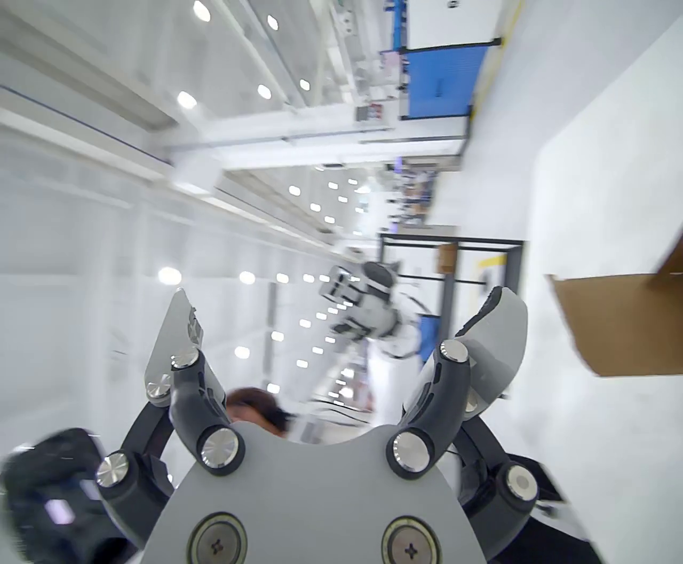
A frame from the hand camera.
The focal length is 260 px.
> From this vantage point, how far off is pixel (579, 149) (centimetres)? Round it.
Roughly 35 centimetres.
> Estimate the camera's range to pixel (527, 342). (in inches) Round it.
Around 19 inches.
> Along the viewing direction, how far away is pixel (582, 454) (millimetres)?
I'd say 290 millimetres.
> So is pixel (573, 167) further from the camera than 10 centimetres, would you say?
yes
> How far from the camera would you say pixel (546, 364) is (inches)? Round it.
About 16 inches from the camera.
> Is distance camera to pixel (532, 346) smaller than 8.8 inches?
no
